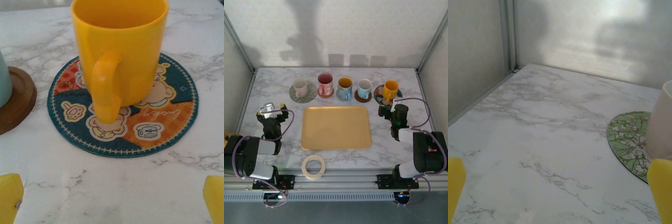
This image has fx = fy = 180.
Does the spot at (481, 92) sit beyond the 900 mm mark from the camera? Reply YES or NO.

NO

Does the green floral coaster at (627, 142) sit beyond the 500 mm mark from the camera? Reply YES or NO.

NO

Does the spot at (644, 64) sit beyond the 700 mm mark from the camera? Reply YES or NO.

NO

